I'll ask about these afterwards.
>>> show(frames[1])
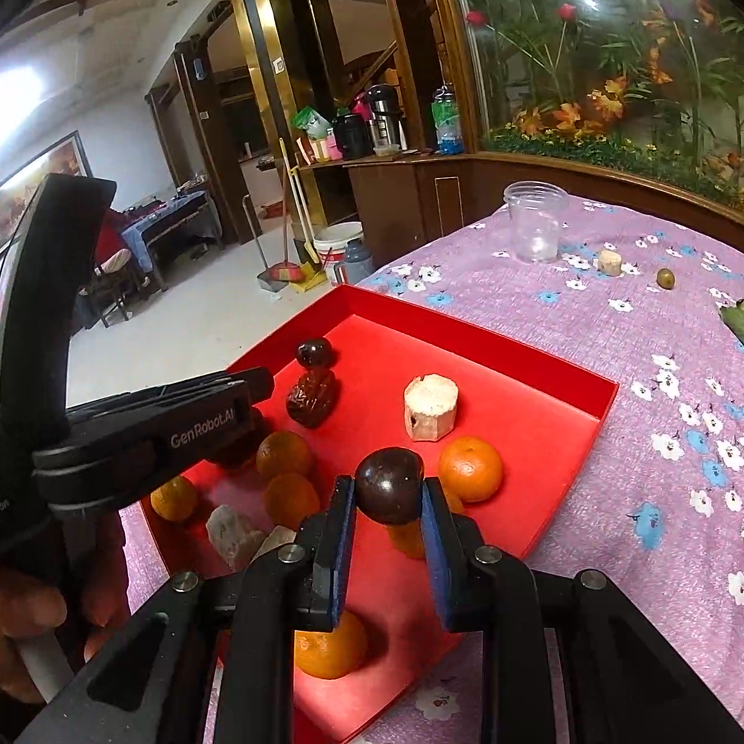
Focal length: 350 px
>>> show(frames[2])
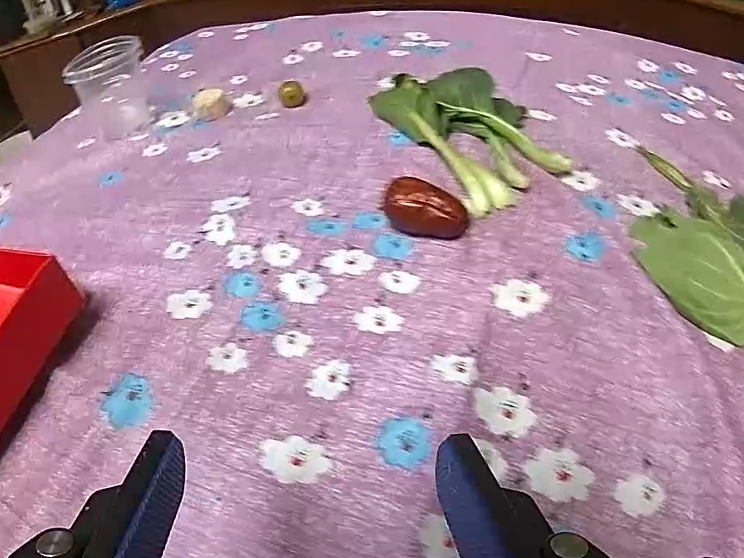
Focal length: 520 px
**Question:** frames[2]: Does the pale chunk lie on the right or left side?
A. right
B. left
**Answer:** B

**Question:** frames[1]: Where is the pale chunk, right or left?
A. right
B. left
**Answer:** A

